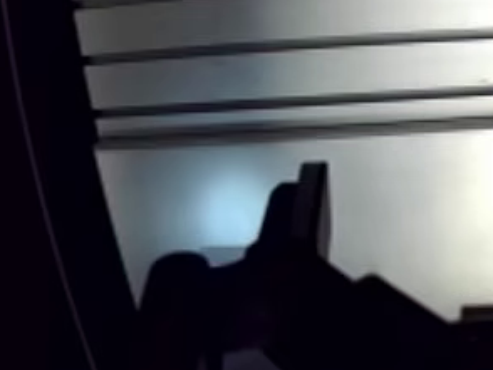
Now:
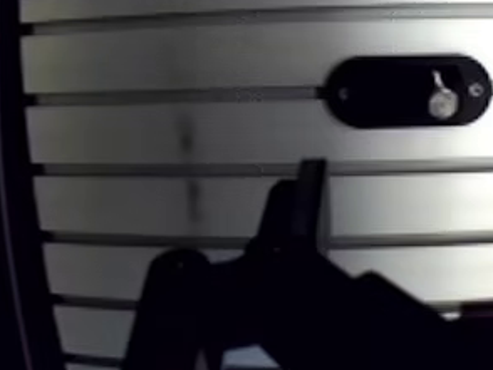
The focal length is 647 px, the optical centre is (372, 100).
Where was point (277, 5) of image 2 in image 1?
out of view
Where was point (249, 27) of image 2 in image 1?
out of view
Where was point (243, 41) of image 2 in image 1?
out of view
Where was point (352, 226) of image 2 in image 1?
out of view
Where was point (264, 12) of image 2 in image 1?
out of view
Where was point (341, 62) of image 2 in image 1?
out of view
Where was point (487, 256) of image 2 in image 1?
out of view
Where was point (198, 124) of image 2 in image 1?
out of view
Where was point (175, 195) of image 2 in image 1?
out of view
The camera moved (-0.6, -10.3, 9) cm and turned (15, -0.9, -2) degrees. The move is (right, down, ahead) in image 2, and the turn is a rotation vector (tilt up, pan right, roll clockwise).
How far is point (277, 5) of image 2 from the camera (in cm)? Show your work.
In image 1: out of view, so can't triangulate
Depth by eye ≈ 40.8 cm
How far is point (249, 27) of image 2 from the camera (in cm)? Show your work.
In image 1: out of view, so can't triangulate
Depth by eye ≈ 40.9 cm
